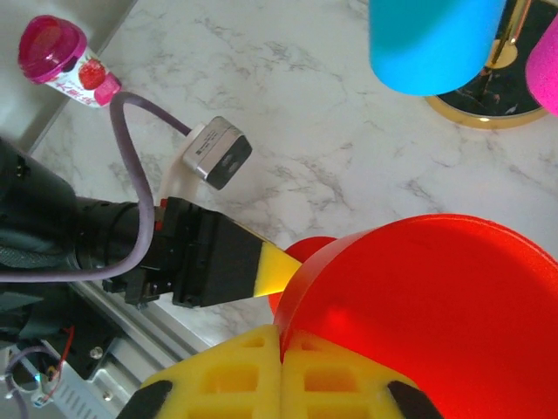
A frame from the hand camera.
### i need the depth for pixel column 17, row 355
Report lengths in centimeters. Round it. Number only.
44

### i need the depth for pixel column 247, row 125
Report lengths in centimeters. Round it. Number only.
45

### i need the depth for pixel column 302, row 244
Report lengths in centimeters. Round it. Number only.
24

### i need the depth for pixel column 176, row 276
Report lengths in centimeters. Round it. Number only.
22

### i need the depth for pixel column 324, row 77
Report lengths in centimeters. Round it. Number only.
44

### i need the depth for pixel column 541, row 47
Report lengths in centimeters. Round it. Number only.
20

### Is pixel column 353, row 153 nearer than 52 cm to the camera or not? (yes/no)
yes

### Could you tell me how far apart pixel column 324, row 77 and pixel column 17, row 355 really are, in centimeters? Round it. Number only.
53

